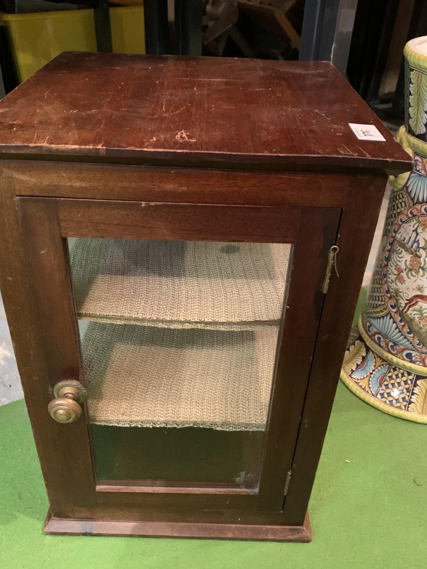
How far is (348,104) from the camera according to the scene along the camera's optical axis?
2.42 ft

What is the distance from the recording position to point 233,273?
0.80 m

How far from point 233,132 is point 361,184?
0.56 feet

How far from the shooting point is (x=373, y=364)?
4.30 ft

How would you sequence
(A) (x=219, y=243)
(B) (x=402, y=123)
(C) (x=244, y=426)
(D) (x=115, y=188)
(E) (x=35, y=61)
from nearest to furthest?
1. (D) (x=115, y=188)
2. (A) (x=219, y=243)
3. (C) (x=244, y=426)
4. (E) (x=35, y=61)
5. (B) (x=402, y=123)

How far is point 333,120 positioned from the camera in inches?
26.7

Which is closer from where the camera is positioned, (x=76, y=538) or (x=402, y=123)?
(x=76, y=538)

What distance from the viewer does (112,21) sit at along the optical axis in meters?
1.84

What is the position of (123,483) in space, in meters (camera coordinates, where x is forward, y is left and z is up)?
(0.94, 0.17, -0.38)

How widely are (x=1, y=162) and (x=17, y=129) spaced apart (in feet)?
0.15

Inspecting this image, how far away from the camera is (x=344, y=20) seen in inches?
35.5

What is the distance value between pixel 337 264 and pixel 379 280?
2.05 ft

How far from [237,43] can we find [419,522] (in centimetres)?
159

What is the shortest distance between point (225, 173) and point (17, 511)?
2.74ft

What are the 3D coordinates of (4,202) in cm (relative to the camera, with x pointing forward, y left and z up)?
(62, 26, 10)

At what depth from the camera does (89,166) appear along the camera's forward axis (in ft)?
1.94

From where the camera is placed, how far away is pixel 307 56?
101 cm

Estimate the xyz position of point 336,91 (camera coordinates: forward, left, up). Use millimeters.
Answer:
(786, -193, 302)

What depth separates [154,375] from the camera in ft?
3.06

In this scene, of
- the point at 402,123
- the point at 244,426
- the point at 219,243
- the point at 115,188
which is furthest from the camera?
the point at 402,123

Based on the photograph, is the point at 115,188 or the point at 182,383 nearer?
the point at 115,188

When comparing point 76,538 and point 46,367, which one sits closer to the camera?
point 46,367

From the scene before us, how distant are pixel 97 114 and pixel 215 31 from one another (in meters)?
1.19
